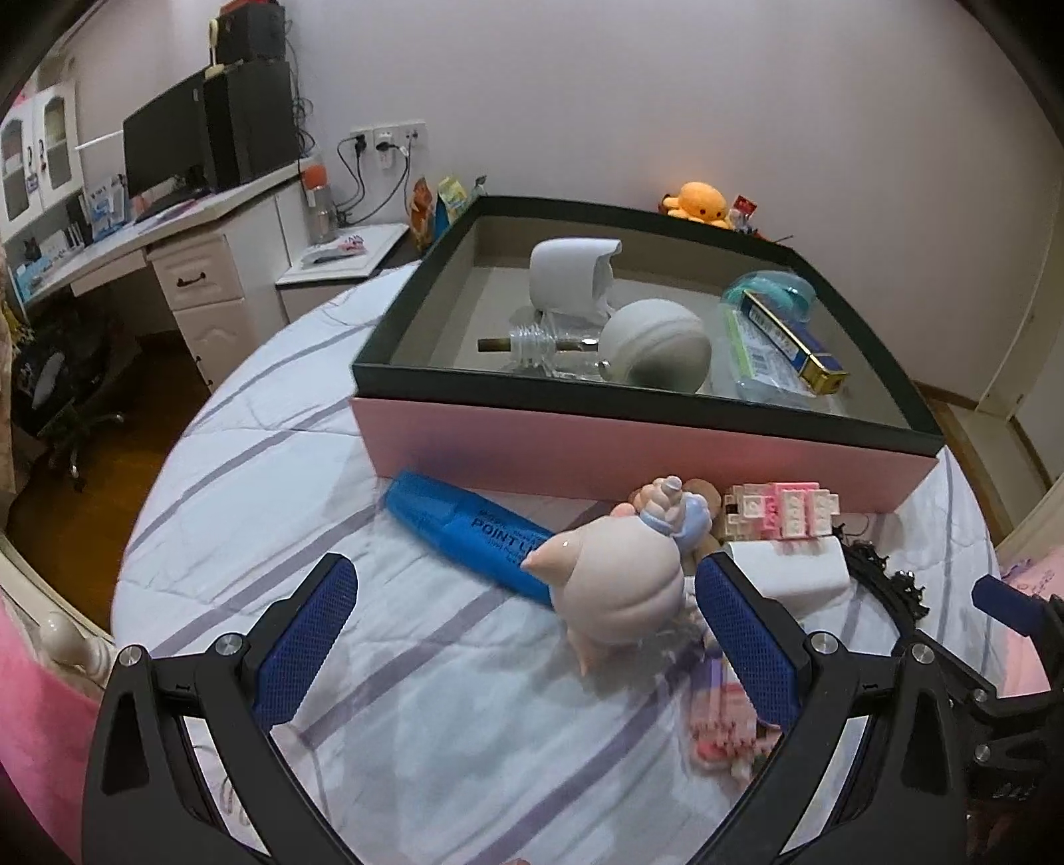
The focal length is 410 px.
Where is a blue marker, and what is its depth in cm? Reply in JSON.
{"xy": [466, 526], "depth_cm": 14.0}
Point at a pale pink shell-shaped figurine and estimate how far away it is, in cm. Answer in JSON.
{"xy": [612, 593], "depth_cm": 10.0}
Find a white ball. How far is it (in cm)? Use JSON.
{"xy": [659, 343], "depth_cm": 13.8}
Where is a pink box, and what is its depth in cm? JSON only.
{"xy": [639, 453], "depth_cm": 14.2}
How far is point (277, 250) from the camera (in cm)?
89.3
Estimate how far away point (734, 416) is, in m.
0.127
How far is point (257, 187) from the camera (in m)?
0.726
